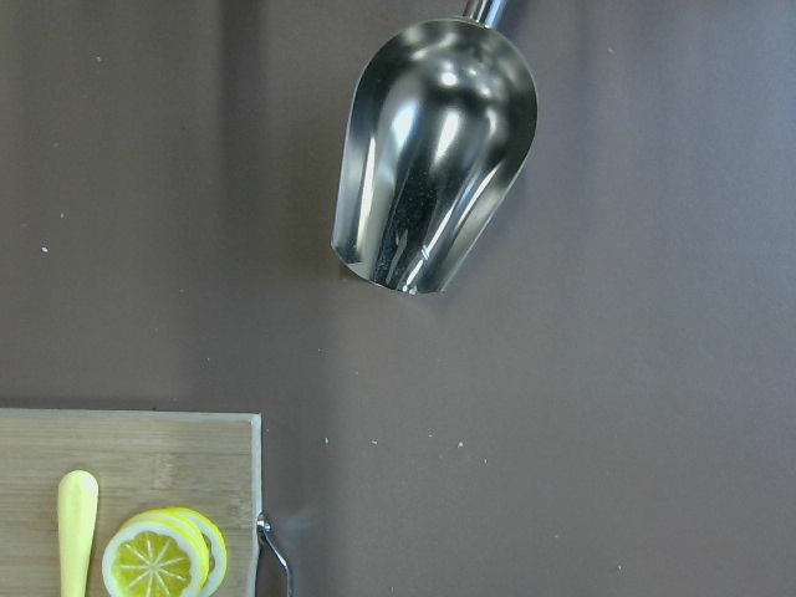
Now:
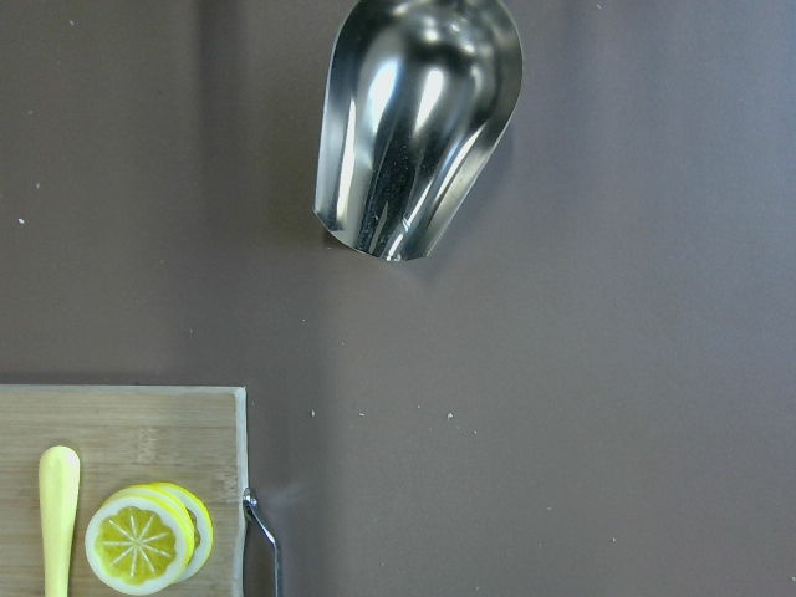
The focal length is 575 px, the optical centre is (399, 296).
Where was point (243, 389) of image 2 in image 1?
[259, 417]
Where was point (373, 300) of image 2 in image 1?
[387, 330]
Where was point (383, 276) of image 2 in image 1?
[398, 307]
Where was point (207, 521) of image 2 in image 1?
[221, 546]
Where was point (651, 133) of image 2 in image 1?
[659, 172]
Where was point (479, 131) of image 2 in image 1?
[494, 170]
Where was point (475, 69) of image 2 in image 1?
[490, 110]
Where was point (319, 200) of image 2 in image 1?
[336, 234]
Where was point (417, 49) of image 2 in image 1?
[435, 91]
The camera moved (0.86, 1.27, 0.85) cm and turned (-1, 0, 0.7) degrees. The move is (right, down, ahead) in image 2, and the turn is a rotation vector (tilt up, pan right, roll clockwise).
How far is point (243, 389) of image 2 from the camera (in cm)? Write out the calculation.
In image 1: (259, 417)
Lens distortion: small
With the camera's turn undone = (259, 417) rotated by (1, 0, -0.7) degrees = (261, 408)
Disparity in y = 408 - 389 = 19 px
Pixels from centre = 408 - 296 = 112 px
Depth = (focal length · move down - pixels from centre · move ahead) / disparity = (575 · 1.27 - 112 · 0.85) / 19 = (730.25 - 95.2) / 19 = 635.05 / 19 = 33.4 cm
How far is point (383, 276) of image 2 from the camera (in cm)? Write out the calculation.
In image 1: (398, 307)
Lens distortion: small
With the camera's turn undone = (398, 307) rotated by (1, 0, -0.7) degrees = (398, 297)
Disparity in y = 297 - 276 = 21 px
Pixels from centre = 297 - 296 = 1 px
Depth = (focal length · move down - pixels from centre · move ahead) / disparity = (575 · 1.27 - 1 · 0.85) / 21 = (730.25 - 0.85) / 21 = 729.4 / 21 = 34.7 cm
